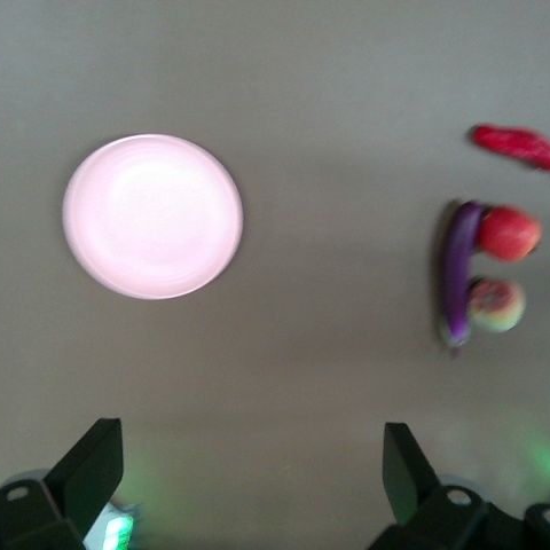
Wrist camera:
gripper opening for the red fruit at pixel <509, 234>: 7.7 centimeters
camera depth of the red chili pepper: 58.4 centimeters
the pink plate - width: 20.4 centimeters
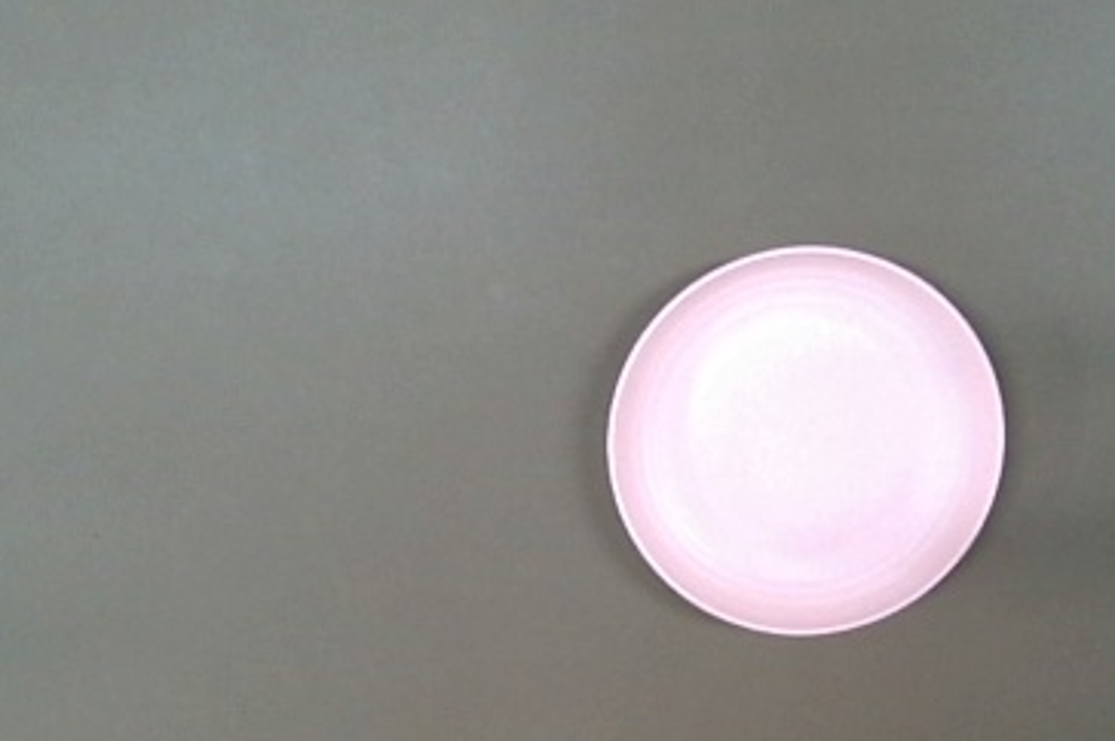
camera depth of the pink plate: 61.4 centimeters
